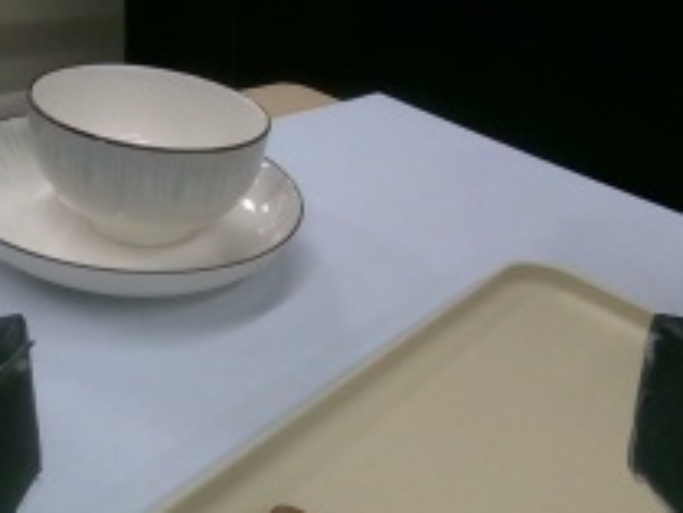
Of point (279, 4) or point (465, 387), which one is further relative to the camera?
point (279, 4)

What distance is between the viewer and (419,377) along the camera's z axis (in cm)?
31.5

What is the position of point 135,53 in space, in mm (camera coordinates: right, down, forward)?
(-437, -428, 1483)

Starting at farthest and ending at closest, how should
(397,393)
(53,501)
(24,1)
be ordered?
(24,1) > (397,393) > (53,501)

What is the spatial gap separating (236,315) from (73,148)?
105mm

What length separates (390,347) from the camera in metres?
0.309

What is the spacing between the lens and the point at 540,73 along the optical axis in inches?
49.87

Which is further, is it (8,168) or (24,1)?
(24,1)

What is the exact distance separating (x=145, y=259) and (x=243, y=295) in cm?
5.1

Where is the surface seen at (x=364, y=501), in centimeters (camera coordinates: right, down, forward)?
(0.8, 8.5, 24.3)

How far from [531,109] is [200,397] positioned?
3.712ft

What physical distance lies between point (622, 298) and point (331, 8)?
3.880 feet

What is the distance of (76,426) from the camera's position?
24.4 cm

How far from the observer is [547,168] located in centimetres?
62.3

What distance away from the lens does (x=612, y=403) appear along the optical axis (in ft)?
1.102

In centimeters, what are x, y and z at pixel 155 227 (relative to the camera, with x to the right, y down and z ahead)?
(-8.6, -1.4, 32.0)

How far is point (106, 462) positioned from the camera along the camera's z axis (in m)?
0.234

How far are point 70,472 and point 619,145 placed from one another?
3.826 ft

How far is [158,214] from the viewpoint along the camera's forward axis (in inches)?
12.26

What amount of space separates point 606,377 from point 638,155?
957 mm

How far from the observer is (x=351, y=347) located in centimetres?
32.8

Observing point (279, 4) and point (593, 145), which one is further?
point (279, 4)

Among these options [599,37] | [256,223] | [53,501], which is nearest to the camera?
[53,501]
